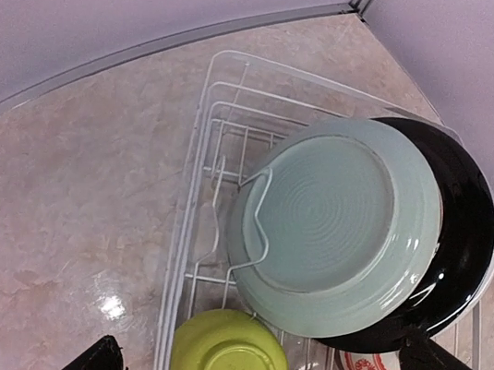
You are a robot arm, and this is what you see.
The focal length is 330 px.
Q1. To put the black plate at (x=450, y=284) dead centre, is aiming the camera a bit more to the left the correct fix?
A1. no

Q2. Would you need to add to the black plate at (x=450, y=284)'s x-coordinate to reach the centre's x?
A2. no

